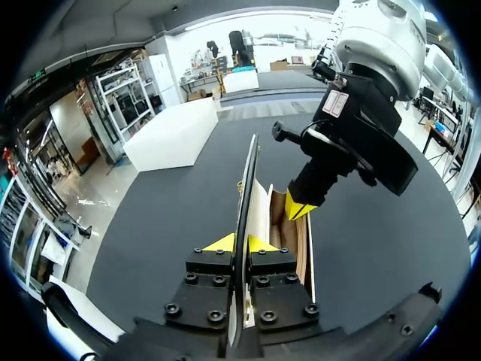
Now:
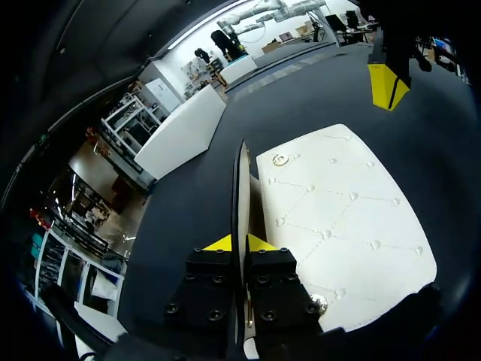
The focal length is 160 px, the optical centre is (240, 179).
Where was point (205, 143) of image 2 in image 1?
[192, 158]
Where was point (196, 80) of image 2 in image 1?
[196, 69]
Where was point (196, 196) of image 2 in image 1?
[177, 207]
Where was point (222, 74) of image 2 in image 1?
[224, 80]
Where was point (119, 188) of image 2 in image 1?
[88, 148]
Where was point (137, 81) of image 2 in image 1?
[143, 50]
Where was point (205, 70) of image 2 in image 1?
[209, 63]
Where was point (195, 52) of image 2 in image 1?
[208, 43]
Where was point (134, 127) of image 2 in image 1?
[123, 95]
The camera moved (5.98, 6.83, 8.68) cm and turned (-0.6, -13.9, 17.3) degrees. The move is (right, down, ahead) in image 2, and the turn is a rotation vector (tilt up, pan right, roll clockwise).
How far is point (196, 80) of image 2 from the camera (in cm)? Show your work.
Same point in image 1: (196, 69)
Lens distortion: too large to triangulate
Estimated depth ~ 464.9 cm
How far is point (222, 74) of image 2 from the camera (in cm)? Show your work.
Same point in image 1: (224, 80)
Lens distortion: too large to triangulate
Estimated depth ~ 131.2 cm
